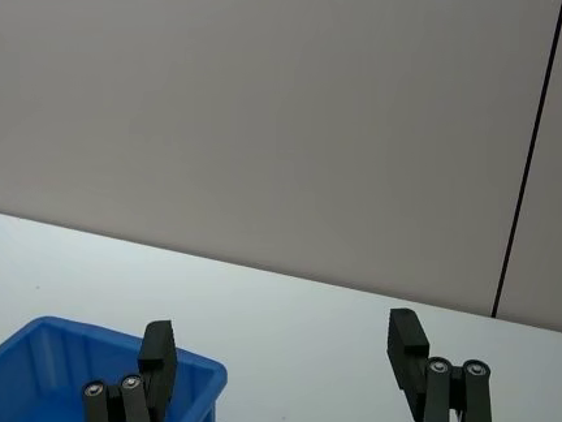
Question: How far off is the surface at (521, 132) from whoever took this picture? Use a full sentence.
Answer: From the lens, the surface at (521, 132) is about 49.0 cm away.

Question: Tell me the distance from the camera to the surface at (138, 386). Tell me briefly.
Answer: The depth at the surface at (138, 386) is 14.0 cm.

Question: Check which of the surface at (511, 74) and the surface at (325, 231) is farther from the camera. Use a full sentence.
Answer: Given the surface at (511, 74) and the surface at (325, 231), the farther one from the lens is the surface at (325, 231).

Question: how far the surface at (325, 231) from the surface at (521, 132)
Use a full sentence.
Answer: Taking depth into account, the surface at (325, 231) and the surface at (521, 132) are 23.2 cm apart.

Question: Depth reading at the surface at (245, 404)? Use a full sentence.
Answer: Relative to the camera, the surface at (245, 404) sits at a depth of 44.7 cm.

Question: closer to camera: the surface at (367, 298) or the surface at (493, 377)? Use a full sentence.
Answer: For the surface at (367, 298) versus the surface at (493, 377), closer to the camera is the surface at (493, 377).

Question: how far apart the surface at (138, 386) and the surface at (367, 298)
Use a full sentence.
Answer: The 3D distance between the surface at (138, 386) and the surface at (367, 298) comes to 47.9 cm.

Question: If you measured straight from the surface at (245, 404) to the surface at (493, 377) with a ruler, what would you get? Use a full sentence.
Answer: The surface at (245, 404) and the surface at (493, 377) sit about 23.2 cm from each other.

